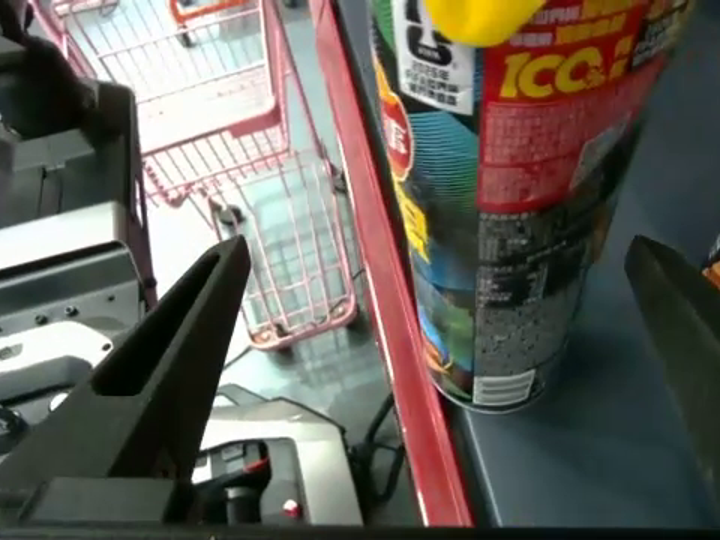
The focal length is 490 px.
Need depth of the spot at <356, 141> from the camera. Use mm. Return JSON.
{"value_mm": 371}
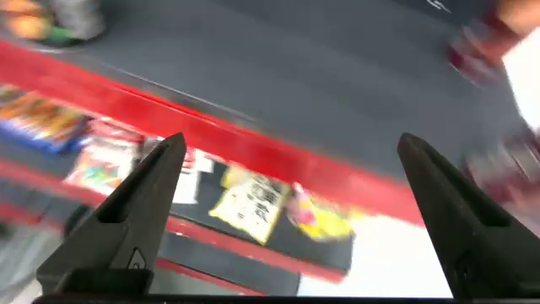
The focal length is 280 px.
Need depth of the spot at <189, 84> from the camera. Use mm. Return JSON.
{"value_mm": 240}
